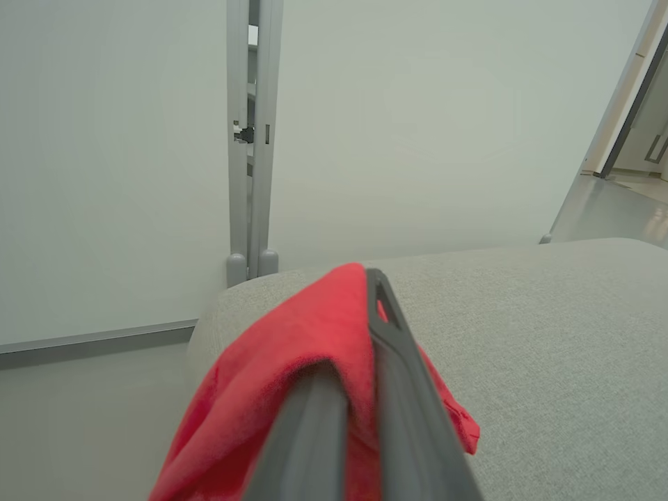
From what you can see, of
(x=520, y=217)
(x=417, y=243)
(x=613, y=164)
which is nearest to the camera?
(x=417, y=243)

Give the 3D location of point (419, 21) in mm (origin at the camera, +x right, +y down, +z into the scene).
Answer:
(166, -441, 642)

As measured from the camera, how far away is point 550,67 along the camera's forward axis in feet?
2.641

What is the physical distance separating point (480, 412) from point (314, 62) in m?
0.602

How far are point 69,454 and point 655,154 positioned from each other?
18.176 feet

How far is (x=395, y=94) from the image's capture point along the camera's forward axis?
27.43 inches

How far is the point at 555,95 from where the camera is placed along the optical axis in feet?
2.804

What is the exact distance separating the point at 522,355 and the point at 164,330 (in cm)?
73.3

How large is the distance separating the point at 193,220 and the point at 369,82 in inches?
17.17

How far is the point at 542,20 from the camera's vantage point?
73.3cm

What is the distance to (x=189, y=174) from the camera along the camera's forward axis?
629mm

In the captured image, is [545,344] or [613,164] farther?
[613,164]

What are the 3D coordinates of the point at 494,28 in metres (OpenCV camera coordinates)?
(0.343, -0.475, 0.702)

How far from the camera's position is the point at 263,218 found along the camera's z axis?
728mm

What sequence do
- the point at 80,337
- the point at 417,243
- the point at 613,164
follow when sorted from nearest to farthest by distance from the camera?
the point at 80,337
the point at 417,243
the point at 613,164

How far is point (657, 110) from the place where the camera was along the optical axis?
134.15 inches

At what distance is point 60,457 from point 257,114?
0.658m

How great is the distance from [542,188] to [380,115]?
0.629 metres

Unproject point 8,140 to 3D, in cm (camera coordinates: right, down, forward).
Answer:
(-48.4, -16.3, 50.8)

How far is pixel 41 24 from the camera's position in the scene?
0.459 m

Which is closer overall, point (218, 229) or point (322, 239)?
point (218, 229)

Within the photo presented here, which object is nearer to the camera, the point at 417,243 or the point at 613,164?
the point at 417,243

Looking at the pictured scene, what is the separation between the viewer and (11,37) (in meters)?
0.453
